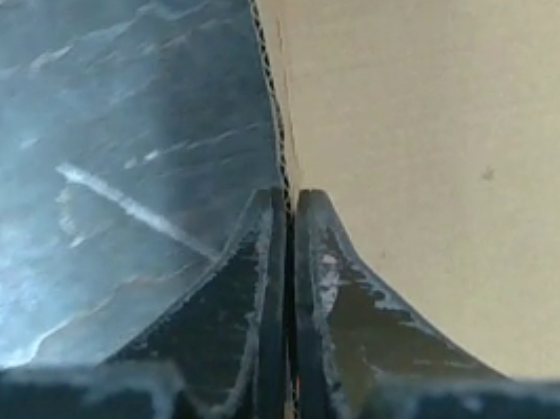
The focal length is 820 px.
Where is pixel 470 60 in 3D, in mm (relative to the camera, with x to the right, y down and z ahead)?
(58, -45, 245)

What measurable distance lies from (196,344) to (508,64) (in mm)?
189

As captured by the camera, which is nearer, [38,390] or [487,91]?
[38,390]

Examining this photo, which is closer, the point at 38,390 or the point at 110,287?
the point at 38,390

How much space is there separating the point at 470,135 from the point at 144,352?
0.581ft

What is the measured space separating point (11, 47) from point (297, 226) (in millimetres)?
154

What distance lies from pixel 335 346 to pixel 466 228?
164mm

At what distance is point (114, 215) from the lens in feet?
0.847

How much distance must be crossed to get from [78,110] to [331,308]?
0.176m

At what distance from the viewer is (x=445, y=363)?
8.0 centimetres

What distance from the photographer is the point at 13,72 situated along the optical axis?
24.7cm

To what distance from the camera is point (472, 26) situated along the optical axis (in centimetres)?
24.5

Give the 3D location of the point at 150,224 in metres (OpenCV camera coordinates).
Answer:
(-0.040, 0.004, 0.260)

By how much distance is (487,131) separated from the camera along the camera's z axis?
24.6 cm

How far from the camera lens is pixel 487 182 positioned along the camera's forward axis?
24.5 centimetres

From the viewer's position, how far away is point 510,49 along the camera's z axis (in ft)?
0.814

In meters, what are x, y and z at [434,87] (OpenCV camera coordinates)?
(0.046, -0.037, 0.243)

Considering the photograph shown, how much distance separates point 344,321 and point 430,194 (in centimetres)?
15.4

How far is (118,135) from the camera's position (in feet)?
0.837

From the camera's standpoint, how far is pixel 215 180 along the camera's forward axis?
26.2 cm
